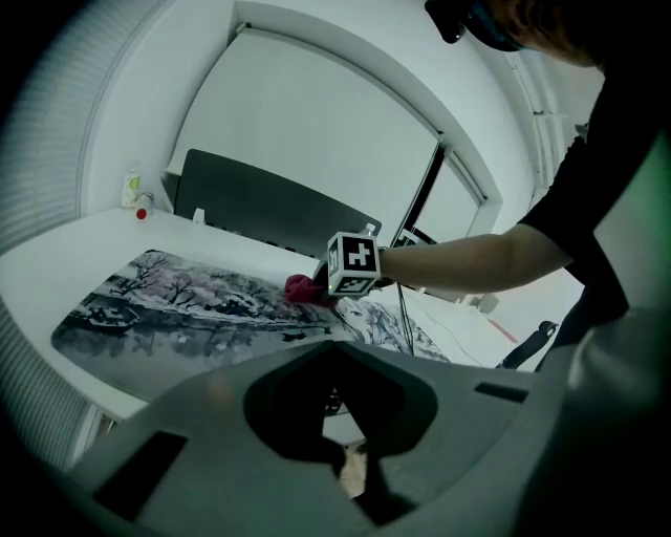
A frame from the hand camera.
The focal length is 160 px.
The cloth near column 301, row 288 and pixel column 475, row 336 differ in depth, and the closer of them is the cloth near column 301, row 288.
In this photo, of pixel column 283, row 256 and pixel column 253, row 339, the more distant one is pixel column 283, row 256.
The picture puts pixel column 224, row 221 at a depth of 499 millimetres.
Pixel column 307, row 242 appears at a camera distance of 615 millimetres.
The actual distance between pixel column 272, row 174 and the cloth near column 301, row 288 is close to 404 millimetres.
